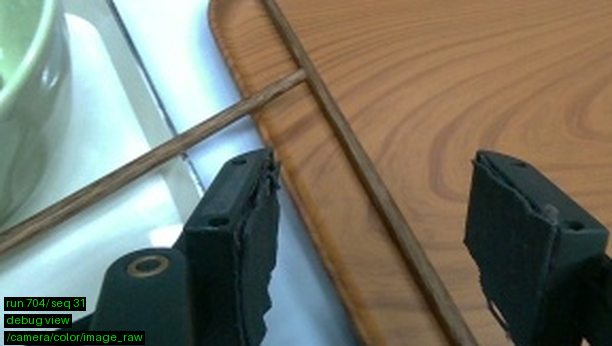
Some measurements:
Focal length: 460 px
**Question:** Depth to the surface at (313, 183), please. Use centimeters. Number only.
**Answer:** 16.6

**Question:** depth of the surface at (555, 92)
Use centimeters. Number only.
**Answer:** 19.9

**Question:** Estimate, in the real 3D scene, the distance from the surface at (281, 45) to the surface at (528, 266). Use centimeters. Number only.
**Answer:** 14.5

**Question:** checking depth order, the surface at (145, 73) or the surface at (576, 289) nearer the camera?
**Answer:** surface at (576, 289)

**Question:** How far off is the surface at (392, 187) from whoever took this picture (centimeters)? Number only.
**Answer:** 16.8

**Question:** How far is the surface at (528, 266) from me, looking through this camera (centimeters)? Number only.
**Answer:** 7.9

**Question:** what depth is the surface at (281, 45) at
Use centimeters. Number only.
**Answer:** 19.6

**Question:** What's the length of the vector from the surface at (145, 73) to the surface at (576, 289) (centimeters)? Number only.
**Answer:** 14.7

